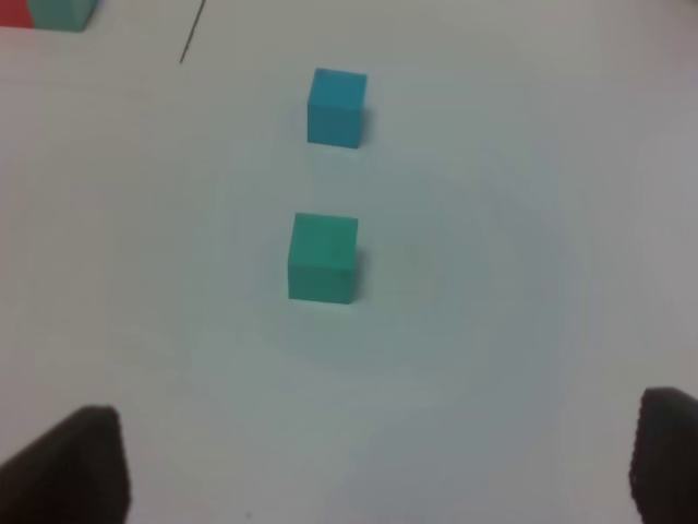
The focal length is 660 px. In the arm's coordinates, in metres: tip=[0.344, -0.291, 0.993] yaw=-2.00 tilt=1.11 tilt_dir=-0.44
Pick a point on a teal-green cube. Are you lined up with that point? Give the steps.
Teal-green cube: pixel (324, 255)
Where the gripper would land if lowered vertically: below the picture
Offset right in the picture ≈ -0.005 m
Offset up in the picture ≈ 0.208 m
Picture right, in the arm's axes = (cos(yaw), sin(yaw)) = (cos(-2.00), sin(-2.00)) = (-0.416, -0.909)
Picture up, in the arm's axes = (-sin(yaw), cos(yaw)) = (0.909, -0.416)
Move = offset right × picture right + offset up × picture up = -0.005 × (-0.416, -0.909) + 0.208 × (0.909, -0.416) = (0.191, -0.082) m
New position = tip + move = (0.344, -0.291) + (0.191, -0.082) = (0.535, -0.373) m
Distance to move = √(0.191² + (-0.082)²) = 0.208 m
Lined up (within 0.02 m)? 0.208 ≥ 0.02, so no
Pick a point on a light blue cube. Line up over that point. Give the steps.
Light blue cube: pixel (337, 106)
Where the gripper would land if lowered vertically: below the picture
Offset right in the picture ≈ 0.003 m
Offset up in the picture ≈ 0.344 m
Picture right, in the arm's axes = (cos(yaw), sin(yaw)) = (cos(-2.00), sin(-2.00)) = (-0.416, -0.909)
Picture up, in the arm's axes = (-sin(yaw), cos(yaw)) = (0.909, -0.416)
Move = offset right × picture right + offset up × picture up = 0.003 × (-0.416, -0.909) + 0.344 × (0.909, -0.416) = (0.311, -0.146) m
New position = tip + move = (0.344, -0.291) + (0.311, -0.146) = (0.655, -0.437) m
Distance to move = √(0.311² + (-0.146)²) = 0.344 m
Lined up before the move (within 0.02 m)? 0.344 ≥ 0.02, so no
